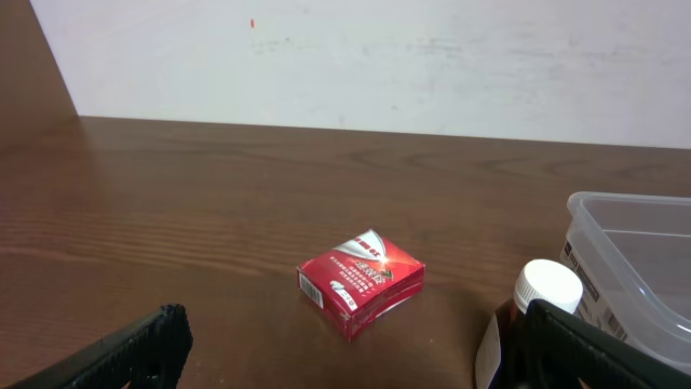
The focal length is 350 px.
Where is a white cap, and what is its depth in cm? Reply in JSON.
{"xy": [547, 282], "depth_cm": 18.4}
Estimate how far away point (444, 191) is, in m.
0.464
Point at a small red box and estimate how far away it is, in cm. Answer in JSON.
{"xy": [358, 280], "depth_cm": 27.9}
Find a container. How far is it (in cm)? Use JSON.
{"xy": [620, 298], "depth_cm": 22.5}
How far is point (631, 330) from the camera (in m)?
0.218
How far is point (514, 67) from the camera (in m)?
0.554
